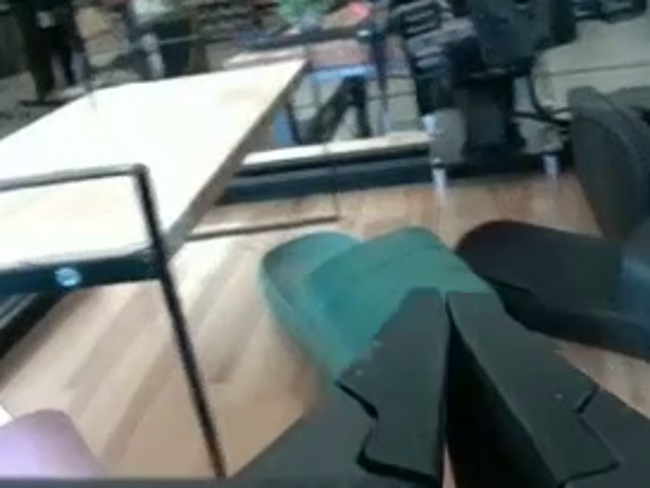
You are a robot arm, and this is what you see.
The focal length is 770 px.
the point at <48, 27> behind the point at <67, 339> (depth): 3.989 m
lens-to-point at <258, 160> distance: 0.859 m
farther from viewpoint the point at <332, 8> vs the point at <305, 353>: The point at <332, 8>
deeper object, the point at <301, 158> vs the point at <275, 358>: The point at <301, 158>
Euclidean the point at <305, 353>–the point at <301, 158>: 0.395 m
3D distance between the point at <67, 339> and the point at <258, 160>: 0.345 m
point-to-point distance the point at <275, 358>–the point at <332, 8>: 1.838 m
